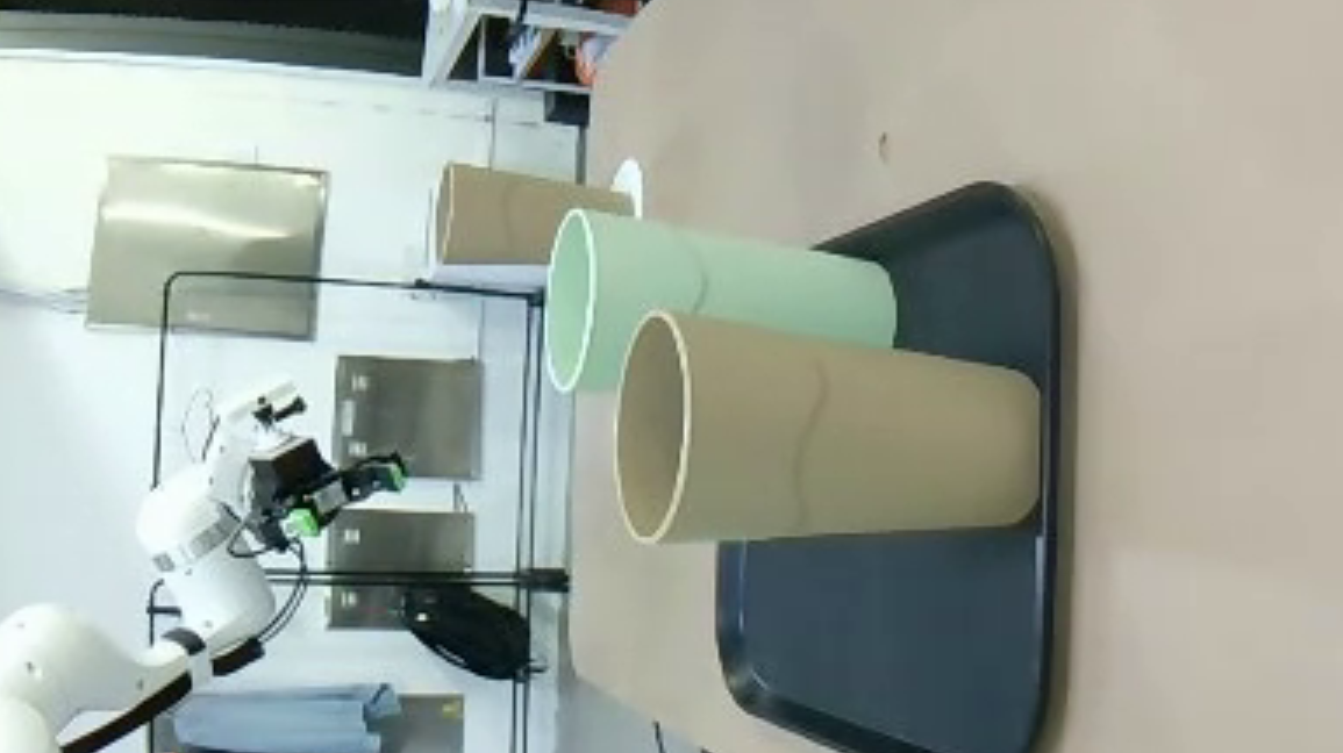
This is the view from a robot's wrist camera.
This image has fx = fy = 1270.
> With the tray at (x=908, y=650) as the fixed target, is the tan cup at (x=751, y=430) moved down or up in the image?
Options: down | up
down
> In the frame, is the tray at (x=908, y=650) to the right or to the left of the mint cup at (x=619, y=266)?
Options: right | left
right
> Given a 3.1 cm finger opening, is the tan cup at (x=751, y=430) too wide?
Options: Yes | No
Yes
